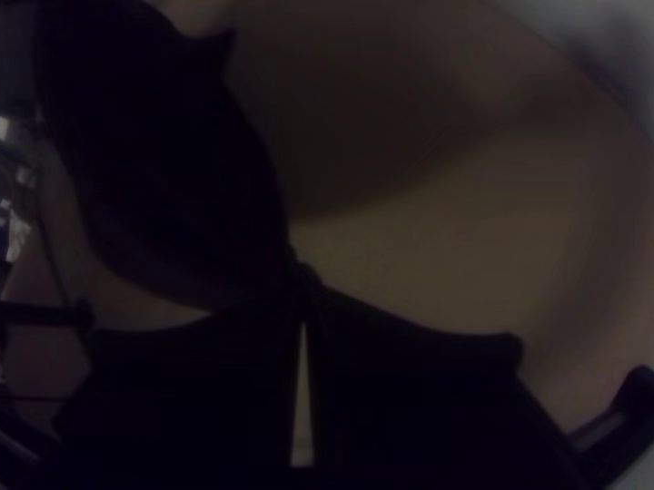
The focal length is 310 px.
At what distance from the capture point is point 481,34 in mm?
312

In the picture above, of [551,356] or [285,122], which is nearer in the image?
[551,356]

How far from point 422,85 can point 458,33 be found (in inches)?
4.62

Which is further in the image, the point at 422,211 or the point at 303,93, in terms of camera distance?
the point at 303,93

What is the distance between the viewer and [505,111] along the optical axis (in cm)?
29.1

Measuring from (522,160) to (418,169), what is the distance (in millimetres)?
122

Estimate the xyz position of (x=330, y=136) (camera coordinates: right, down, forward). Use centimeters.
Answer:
(0.4, -11.5, 31.9)

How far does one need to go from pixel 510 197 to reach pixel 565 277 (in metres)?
0.105

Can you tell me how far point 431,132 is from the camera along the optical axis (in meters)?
0.302

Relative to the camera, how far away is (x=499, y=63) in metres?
0.301

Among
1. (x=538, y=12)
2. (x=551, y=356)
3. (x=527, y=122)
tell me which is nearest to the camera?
(x=551, y=356)

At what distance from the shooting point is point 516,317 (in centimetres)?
25.6

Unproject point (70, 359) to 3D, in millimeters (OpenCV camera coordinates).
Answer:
(-376, 190, 327)

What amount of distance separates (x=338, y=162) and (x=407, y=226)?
9.6cm

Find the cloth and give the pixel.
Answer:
(170, 173)

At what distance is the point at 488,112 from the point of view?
0.966 feet

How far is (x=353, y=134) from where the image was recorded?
12.41 inches

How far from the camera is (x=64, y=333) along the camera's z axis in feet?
1.100
